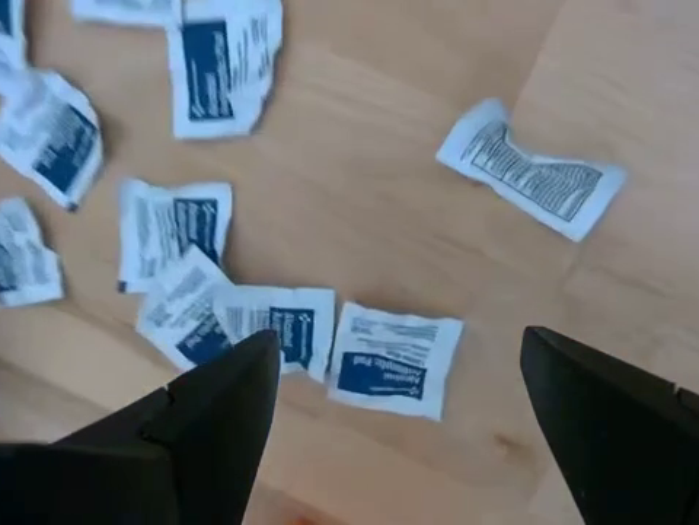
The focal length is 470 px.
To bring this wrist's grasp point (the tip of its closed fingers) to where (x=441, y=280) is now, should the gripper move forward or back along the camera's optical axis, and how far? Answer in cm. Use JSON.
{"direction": "forward", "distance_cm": 7.7}

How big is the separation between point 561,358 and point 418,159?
0.349ft

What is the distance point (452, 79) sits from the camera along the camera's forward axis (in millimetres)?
169

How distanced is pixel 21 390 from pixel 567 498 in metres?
0.258

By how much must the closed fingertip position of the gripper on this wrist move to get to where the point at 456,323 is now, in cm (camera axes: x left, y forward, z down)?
(-3.1, 8.0, 0.5)

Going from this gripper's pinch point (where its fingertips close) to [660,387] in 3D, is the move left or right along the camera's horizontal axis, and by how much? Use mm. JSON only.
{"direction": "right", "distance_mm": 38}

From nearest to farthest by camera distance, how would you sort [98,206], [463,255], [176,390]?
[176,390] < [463,255] < [98,206]

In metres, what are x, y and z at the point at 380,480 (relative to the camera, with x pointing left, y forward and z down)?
(-0.014, 0.210, 0.097)

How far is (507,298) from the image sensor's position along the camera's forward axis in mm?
183

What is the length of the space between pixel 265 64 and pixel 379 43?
0.141ft

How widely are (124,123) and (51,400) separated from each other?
0.140 meters

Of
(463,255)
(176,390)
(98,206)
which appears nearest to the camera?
(176,390)

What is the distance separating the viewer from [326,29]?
172mm

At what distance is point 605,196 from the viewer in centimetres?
16.9

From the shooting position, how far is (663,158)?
0.163 m

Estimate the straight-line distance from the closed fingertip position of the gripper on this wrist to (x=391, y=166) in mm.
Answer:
90

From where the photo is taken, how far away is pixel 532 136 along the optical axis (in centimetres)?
16.9

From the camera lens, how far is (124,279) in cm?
20.8

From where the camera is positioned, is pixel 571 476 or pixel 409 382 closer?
pixel 571 476

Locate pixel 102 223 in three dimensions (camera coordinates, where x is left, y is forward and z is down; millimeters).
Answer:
(106, 204, -17)

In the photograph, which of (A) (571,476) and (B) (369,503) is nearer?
(A) (571,476)

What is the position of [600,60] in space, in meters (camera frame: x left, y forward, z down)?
(-0.085, 0.160, -0.069)

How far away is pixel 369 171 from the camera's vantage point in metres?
0.181

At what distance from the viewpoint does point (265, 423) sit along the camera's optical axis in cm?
9.4

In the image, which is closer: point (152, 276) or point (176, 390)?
point (176, 390)

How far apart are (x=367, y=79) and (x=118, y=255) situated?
5.08 inches

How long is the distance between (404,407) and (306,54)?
145 mm
